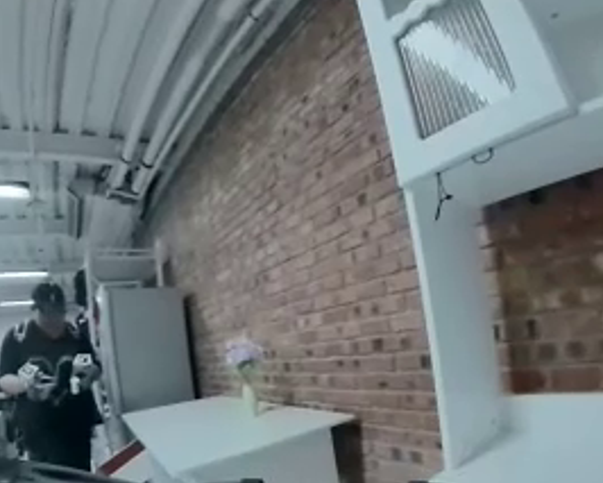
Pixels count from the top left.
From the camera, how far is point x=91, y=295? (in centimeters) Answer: About 235.5 cm.
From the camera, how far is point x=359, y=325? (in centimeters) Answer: About 107.5 cm.
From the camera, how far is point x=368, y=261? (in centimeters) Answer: About 106.4 cm.
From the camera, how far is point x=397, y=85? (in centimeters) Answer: About 61.2 cm.
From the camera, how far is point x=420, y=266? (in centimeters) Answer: About 55.7 cm.
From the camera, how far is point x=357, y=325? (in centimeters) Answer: About 108.1 cm.
